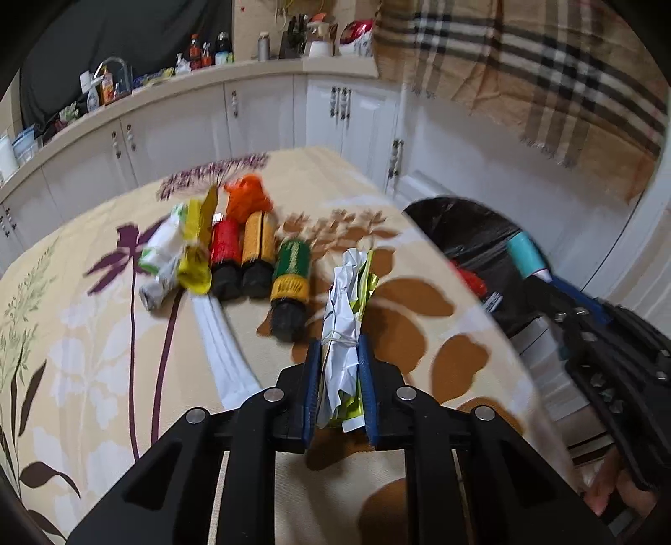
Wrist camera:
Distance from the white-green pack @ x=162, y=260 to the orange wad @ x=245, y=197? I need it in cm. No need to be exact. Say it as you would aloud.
Nine centimetres

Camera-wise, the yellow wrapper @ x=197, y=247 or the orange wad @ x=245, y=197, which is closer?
The yellow wrapper

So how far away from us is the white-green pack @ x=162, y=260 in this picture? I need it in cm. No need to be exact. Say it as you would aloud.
Sixteen centimetres

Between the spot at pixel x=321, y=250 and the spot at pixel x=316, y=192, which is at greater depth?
The spot at pixel x=316, y=192

